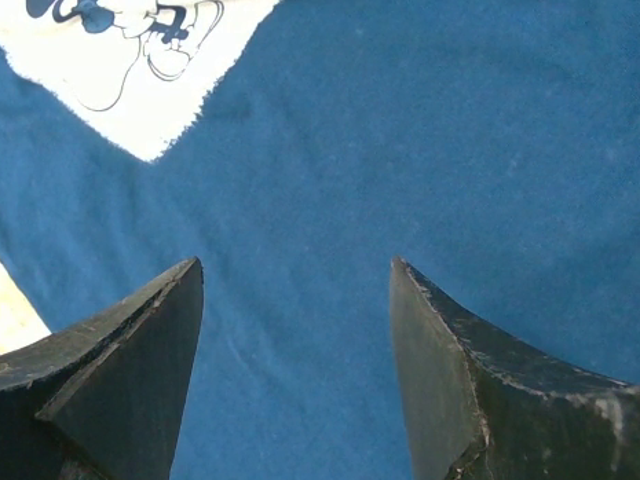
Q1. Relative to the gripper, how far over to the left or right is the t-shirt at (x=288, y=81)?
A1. Left by 0.007m.

